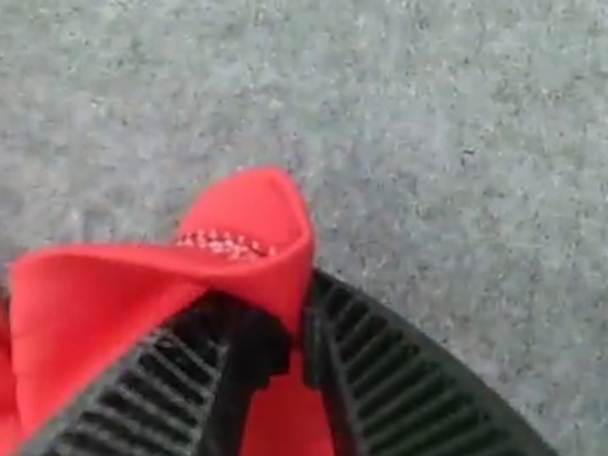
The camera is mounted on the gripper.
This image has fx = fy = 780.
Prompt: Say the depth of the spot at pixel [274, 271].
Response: Approximately 0.129 meters.

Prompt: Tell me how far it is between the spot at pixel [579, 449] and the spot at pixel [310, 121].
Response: approx 0.090 meters

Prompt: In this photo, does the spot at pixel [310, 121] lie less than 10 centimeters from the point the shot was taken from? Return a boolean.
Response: False

